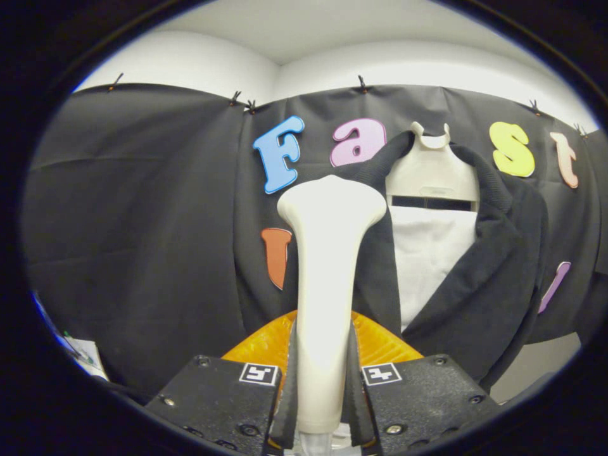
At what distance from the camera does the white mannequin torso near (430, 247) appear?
0.212 m

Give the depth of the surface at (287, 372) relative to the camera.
0.066 m

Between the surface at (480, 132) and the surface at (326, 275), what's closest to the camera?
the surface at (326, 275)

